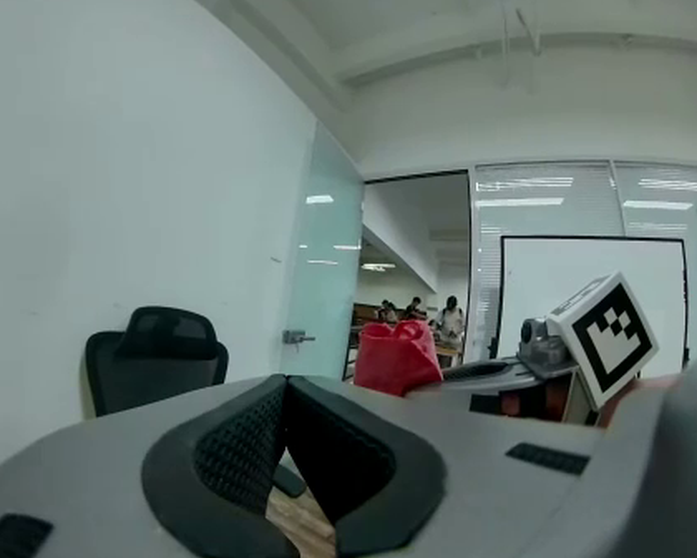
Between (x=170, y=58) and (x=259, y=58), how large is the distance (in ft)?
2.06

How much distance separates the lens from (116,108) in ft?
1.67

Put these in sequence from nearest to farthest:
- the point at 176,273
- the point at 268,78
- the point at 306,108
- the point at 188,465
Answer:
the point at 188,465, the point at 176,273, the point at 268,78, the point at 306,108

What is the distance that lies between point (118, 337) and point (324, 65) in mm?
2623

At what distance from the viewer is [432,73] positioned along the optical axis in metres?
2.04

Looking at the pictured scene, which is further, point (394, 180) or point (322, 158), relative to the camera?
point (394, 180)

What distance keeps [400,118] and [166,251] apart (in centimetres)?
230.8

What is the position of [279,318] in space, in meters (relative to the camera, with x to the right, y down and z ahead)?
(-0.394, 0.234, 1.419)

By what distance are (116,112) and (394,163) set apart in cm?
205.8

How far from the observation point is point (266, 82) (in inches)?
45.38

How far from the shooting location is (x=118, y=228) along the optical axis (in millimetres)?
604

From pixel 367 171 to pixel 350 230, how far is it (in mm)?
625

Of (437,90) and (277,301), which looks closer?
(277,301)

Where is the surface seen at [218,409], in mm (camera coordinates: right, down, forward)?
(-40, 44, 71)

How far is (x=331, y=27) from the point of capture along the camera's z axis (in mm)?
1652

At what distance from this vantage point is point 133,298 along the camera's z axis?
675 millimetres

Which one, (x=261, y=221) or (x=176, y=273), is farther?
(x=261, y=221)

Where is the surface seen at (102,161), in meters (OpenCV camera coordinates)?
(-0.792, -0.383, 0.512)

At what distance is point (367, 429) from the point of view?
0.230 ft

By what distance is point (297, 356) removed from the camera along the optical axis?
1436 millimetres

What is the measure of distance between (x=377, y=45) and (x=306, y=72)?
28.72 inches

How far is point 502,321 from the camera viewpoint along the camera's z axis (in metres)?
1.39

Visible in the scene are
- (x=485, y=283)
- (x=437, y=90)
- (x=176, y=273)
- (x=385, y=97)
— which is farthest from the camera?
(x=385, y=97)
